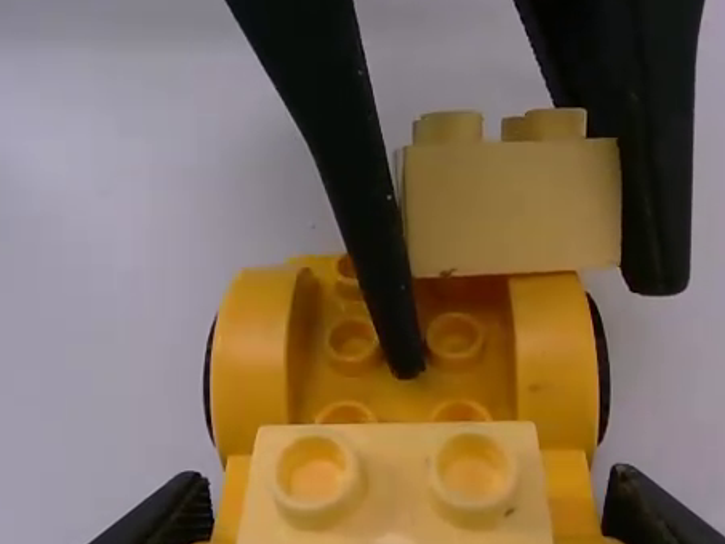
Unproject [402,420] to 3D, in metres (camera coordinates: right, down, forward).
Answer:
(0.006, 0.021, 0.090)

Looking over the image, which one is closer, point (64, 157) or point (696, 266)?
point (696, 266)

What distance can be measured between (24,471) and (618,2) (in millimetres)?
125

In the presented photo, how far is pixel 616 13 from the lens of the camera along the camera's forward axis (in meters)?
0.079

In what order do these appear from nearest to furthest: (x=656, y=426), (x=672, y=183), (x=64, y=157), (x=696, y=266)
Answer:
1. (x=672, y=183)
2. (x=656, y=426)
3. (x=696, y=266)
4. (x=64, y=157)

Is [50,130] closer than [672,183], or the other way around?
[672,183]

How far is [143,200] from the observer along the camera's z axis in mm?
171

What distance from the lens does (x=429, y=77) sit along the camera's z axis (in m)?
0.199

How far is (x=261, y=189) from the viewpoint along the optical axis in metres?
0.168

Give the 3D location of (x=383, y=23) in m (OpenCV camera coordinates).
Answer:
(0.008, -0.091, 0.229)

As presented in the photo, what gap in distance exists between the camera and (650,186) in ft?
0.272

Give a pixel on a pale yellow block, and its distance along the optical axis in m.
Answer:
[511, 208], 0.089 m

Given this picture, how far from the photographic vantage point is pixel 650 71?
7.7cm

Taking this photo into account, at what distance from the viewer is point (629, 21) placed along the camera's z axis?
3.01 inches

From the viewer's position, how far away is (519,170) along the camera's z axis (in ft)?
0.291

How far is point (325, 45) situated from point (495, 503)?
0.054 m

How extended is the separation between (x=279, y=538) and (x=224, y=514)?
2.0 centimetres

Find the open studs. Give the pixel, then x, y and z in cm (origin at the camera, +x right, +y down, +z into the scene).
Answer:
(453,338), at (1.4, 1.0, 9.7)

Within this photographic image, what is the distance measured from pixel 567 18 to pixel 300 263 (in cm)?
6.3
